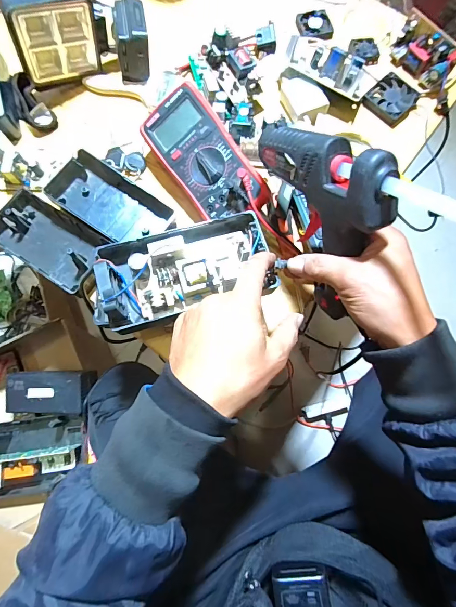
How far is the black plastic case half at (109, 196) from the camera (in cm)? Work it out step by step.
Endpoints: (64, 165), (164, 231)
Physical size: about 15.5 cm
Size in pixels = sqrt((164 - 64)^2 + (231 - 165)^2) = 120 px
Focal length: about 350 px
Depth = focal length * physical size / size in pixels = 350 * 15.5 / 120 = 45.2 cm
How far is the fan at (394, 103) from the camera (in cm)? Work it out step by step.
Endpoints: (373, 86), (408, 115)
Physical size: about 6.6 cm
Size in pixels = sqrt((408 - 373)^2 + (115 - 86)^2) = 45 px
Depth = focal length * physical size / size in pixels = 350 * 6.6 / 45 = 51.3 cm
